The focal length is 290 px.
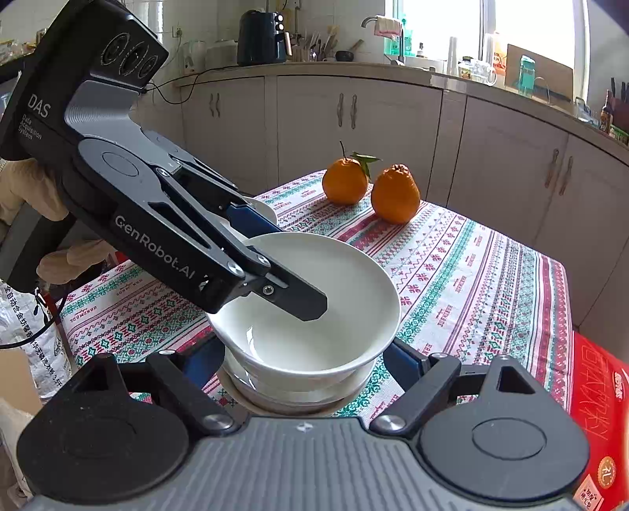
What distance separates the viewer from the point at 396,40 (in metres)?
1.04

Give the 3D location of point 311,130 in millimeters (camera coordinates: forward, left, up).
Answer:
(1184, -31, 612)

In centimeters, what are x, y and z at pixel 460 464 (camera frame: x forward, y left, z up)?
(3.9, -2.9, -3.6)

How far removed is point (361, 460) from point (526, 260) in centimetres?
50.6

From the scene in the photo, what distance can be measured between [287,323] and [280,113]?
1.30 metres

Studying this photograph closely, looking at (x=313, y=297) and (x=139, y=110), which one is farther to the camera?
(x=139, y=110)

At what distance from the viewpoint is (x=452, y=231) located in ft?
1.47

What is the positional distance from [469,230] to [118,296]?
1.797ft

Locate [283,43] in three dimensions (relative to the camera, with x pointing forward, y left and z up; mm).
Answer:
(1105, 104, 1093)

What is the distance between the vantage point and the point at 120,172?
3.32 inches

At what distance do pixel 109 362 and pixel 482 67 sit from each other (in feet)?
4.09

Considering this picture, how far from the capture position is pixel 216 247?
3.84 inches

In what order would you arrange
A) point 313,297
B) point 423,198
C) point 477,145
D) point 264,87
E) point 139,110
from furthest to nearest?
1. point 139,110
2. point 264,87
3. point 423,198
4. point 477,145
5. point 313,297

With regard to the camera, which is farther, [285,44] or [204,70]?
[204,70]

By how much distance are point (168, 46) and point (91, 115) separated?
194.9cm

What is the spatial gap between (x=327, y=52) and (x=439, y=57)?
62.9 cm

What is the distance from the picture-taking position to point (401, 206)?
1.392 ft

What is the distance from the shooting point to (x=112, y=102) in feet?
0.36

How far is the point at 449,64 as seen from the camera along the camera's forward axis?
996mm

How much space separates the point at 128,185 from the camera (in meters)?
0.08

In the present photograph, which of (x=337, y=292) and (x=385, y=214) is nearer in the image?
(x=337, y=292)

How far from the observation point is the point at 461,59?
95.9 cm

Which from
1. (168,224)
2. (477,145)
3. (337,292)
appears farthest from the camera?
(477,145)
